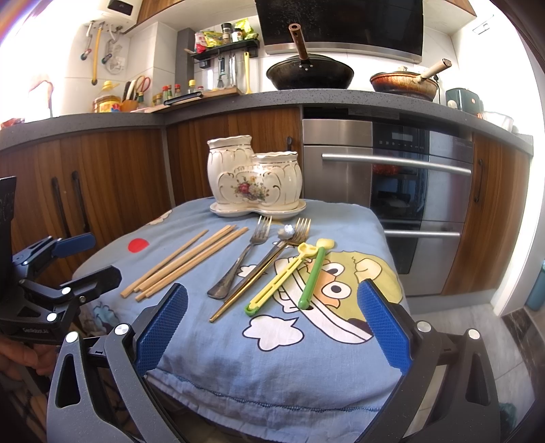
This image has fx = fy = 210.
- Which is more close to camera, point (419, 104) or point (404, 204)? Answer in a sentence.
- Of the two, point (419, 104) and point (404, 204), the one nearest the camera is point (419, 104).
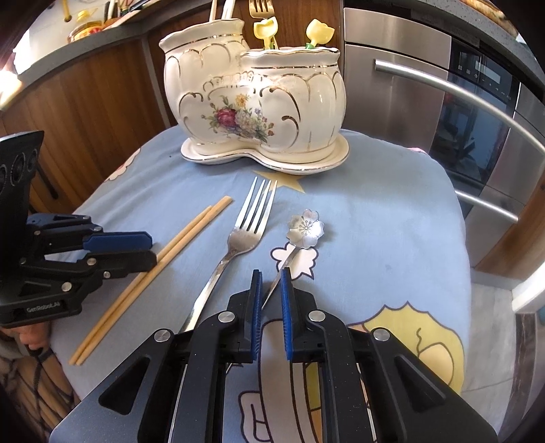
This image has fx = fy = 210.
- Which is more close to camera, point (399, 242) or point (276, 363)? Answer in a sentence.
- Of the two, point (399, 242) and point (276, 363), the one nearest the camera is point (276, 363).
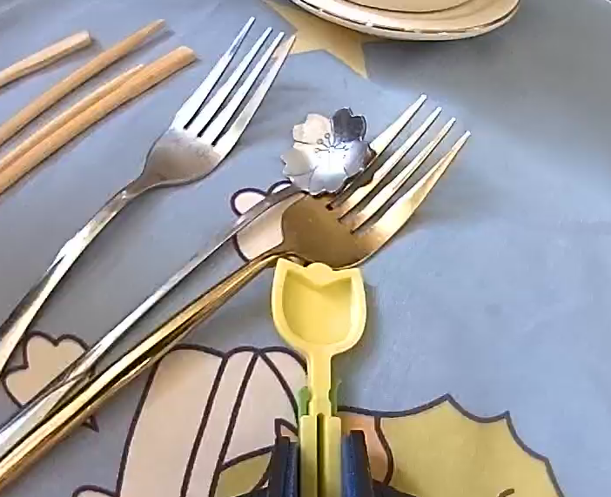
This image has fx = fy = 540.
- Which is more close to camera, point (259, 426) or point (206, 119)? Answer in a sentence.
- Of the two, point (259, 426) and point (206, 119), the one nearest the camera is point (259, 426).
